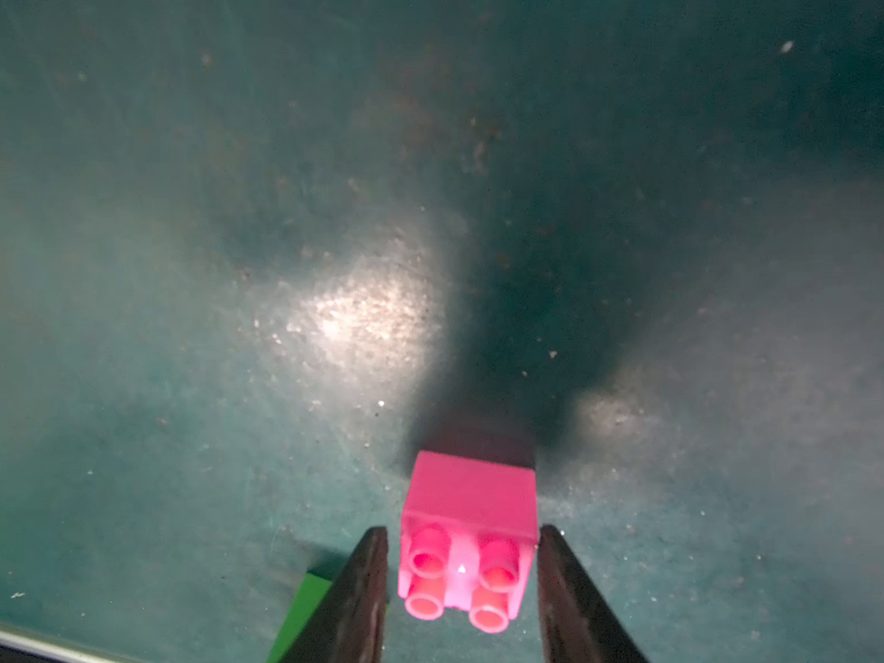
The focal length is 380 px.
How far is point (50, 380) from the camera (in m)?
0.114
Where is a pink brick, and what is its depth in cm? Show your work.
Location: (470, 504)
Edge pixels: (401, 532), (533, 554)
Size in the image = sqrt((533 - 401)^2 + (554 - 532)^2) = 134 px
True size: about 3.0 cm
Depth = focal length * true size / size in the image = 380 * 3.0 / 134 = 8.5 cm
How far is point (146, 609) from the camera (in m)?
0.166
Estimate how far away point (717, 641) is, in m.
0.125
